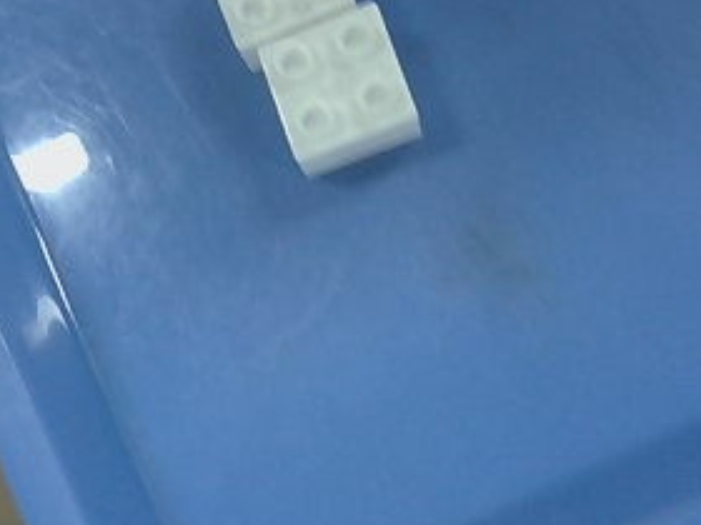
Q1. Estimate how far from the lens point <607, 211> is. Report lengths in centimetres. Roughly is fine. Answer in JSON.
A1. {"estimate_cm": 29}

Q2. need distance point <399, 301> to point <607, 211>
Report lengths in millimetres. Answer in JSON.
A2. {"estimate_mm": 56}

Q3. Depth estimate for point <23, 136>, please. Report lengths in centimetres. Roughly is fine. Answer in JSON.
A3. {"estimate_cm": 31}

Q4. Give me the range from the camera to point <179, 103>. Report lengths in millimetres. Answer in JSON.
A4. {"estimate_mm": 311}

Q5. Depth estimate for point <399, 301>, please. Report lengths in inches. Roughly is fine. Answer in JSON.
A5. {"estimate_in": 12}

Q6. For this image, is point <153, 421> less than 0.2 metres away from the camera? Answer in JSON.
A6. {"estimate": false}

